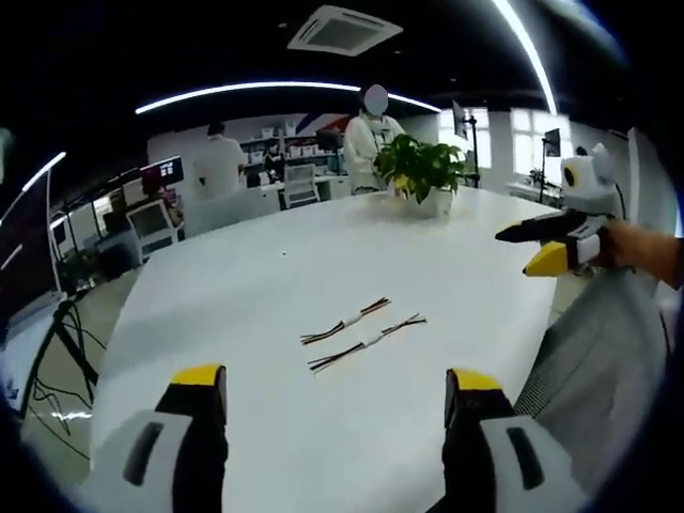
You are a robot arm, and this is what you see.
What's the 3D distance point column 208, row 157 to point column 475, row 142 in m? 2.84m.
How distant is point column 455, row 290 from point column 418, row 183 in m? 0.49m.
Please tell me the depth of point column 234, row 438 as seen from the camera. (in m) 0.16m.
